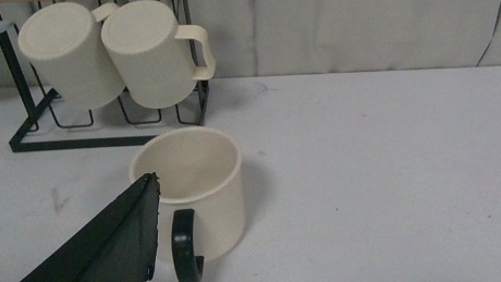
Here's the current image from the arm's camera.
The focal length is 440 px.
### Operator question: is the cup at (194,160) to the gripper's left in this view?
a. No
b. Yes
b.

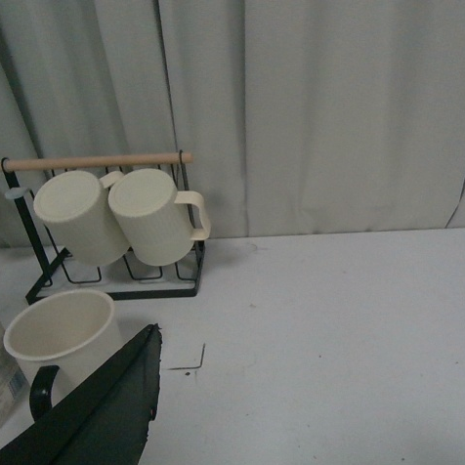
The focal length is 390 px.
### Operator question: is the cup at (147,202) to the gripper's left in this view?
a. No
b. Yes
b.

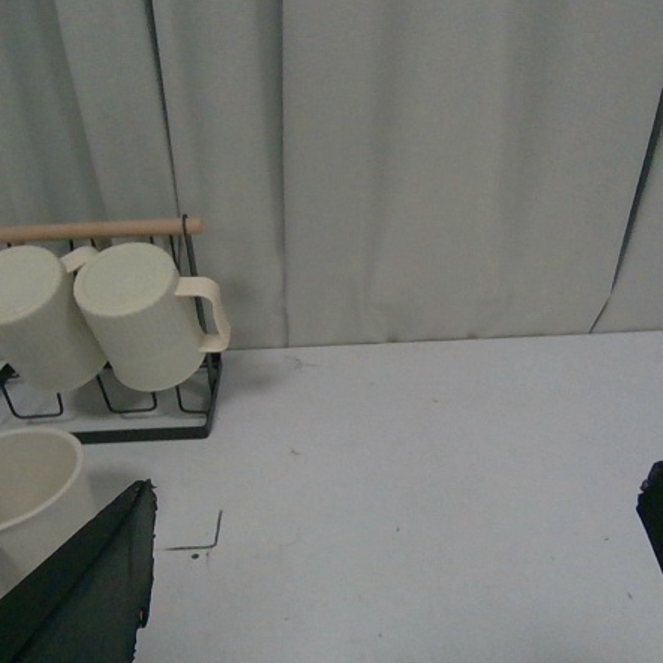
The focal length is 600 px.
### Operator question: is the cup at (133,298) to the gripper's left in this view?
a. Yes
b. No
a.

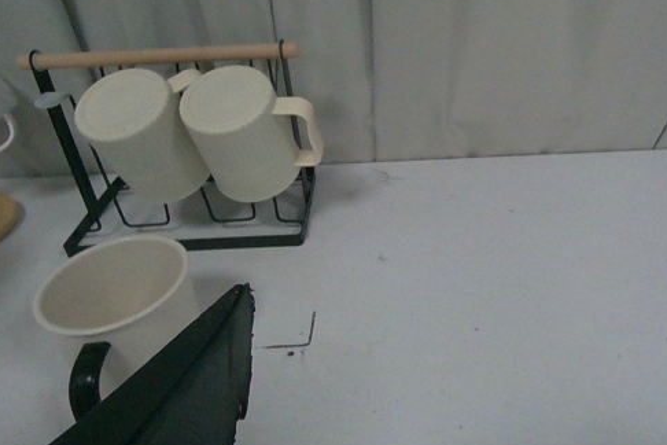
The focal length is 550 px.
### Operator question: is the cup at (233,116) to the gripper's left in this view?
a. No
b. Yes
b.

